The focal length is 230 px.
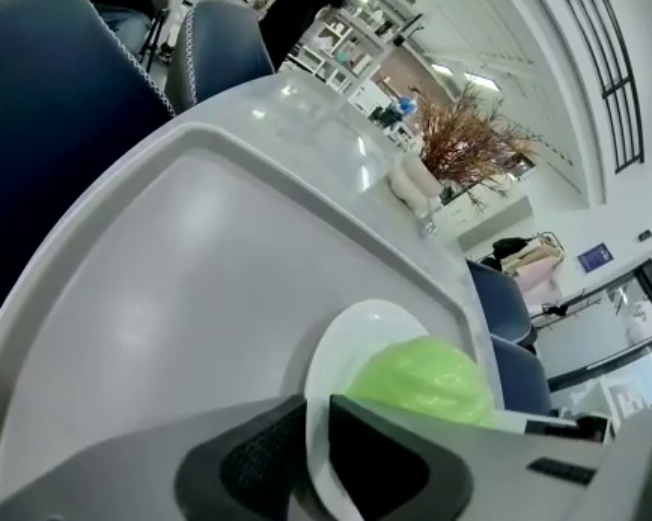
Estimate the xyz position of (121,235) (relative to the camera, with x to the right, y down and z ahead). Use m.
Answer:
(-0.096, -0.015, 0.087)

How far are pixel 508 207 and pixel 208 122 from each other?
4177 mm

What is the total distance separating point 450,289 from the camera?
0.406 metres

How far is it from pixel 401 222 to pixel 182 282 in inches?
14.46

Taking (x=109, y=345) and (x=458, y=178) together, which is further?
(x=458, y=178)

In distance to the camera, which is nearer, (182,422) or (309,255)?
(182,422)

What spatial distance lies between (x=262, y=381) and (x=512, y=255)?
3598mm

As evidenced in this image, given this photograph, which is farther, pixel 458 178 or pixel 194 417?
pixel 458 178

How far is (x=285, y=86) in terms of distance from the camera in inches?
16.85

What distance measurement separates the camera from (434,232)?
1.699ft

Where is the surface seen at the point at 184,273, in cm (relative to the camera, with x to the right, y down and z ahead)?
(-6.9, 0.5, 10.0)

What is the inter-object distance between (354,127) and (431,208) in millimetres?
312

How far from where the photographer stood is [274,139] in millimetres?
267

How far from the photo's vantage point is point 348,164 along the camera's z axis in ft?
1.228

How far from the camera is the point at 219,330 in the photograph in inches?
3.85

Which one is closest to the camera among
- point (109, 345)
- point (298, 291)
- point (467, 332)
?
point (109, 345)

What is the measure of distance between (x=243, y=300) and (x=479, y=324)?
20.60 inches

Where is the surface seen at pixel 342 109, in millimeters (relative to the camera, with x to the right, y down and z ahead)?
(50, -443, 618)

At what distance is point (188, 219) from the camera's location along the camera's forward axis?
0.116 meters

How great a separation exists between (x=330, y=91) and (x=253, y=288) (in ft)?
2.664

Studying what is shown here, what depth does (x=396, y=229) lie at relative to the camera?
1.181 feet

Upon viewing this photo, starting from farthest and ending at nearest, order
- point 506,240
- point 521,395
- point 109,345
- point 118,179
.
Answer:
point 506,240 → point 521,395 → point 118,179 → point 109,345

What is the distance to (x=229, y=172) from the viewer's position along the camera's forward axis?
15.7 centimetres
